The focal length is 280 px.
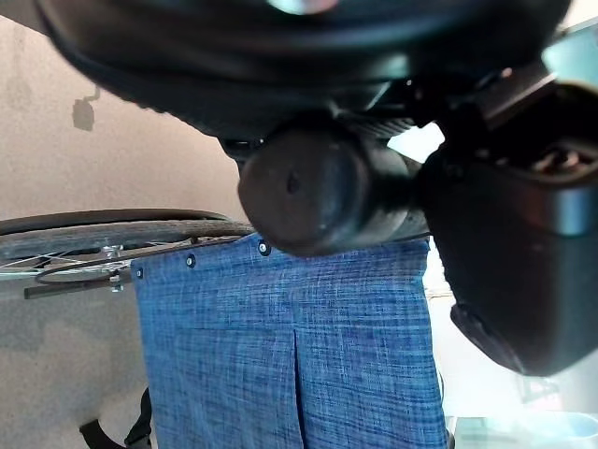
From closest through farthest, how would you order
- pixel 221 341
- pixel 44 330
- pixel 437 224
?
pixel 437 224, pixel 221 341, pixel 44 330

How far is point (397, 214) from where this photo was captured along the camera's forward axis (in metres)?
0.065

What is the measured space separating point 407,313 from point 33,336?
73.5 cm

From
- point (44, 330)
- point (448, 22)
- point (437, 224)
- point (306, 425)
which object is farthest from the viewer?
point (44, 330)

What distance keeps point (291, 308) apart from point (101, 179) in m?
0.715

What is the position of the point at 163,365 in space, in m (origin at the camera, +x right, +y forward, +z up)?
(-0.164, 0.306, -0.143)

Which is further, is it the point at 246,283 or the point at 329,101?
the point at 246,283

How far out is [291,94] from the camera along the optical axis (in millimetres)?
50

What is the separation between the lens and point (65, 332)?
1.934 ft

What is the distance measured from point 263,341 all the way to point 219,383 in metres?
0.073

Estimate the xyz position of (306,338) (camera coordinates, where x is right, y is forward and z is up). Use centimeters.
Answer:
(-0.5, 19.8, -7.3)

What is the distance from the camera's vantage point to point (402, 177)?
63 millimetres

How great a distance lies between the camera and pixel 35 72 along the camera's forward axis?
0.596 metres

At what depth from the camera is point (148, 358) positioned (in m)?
0.323

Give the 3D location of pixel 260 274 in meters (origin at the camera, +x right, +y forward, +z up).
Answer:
(-0.044, 0.232, -0.033)

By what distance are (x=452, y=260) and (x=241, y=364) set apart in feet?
0.720

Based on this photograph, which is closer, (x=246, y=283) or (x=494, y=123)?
(x=494, y=123)

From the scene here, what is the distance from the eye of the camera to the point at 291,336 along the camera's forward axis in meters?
0.206

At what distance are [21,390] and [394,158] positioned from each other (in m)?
0.792

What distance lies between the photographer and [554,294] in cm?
5.0

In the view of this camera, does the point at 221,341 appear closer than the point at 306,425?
No

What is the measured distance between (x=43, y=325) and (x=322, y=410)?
670mm

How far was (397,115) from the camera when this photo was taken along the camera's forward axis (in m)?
0.063
